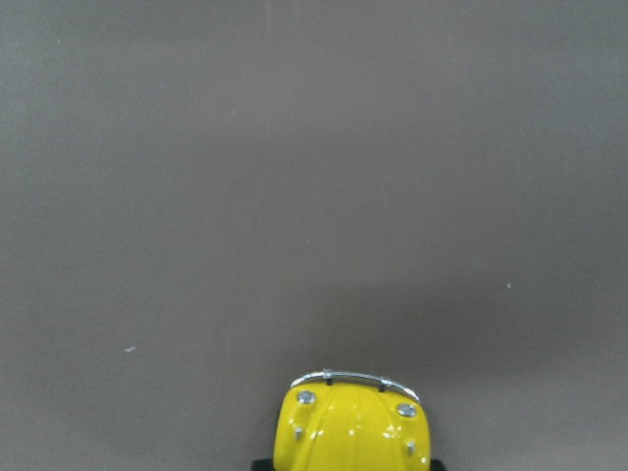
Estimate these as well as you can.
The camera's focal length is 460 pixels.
The spot at pixel (551, 148) sits 19 cm from the camera.
The spot at pixel (51, 379) is at a depth of 16 cm.
A straight line from the spot at pixel (51, 107) to the spot at pixel (288, 184) would be 10 cm long.
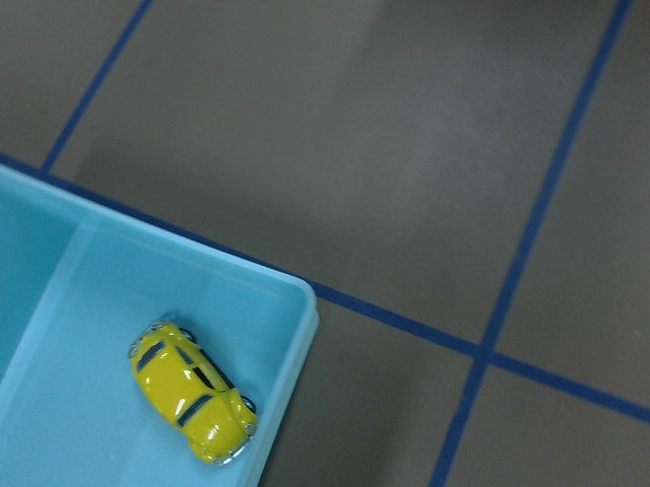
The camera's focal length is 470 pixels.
The spot at pixel (313, 373) sits 35 cm from the camera.
The spot at pixel (458, 278) is at a depth of 36 cm.
A straight line from the spot at pixel (20, 396) to the spot at pixel (412, 277) would be 32 cm long.
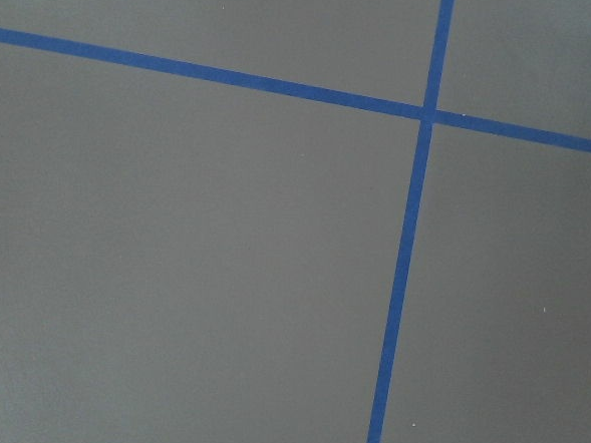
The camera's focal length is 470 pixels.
The spot at pixel (299, 411) sits 35 cm from the camera.
The spot at pixel (544, 45) is at a depth of 35 cm.
A straight line from the spot at pixel (177, 240) to the spot at pixel (24, 309) would be 12 cm long.
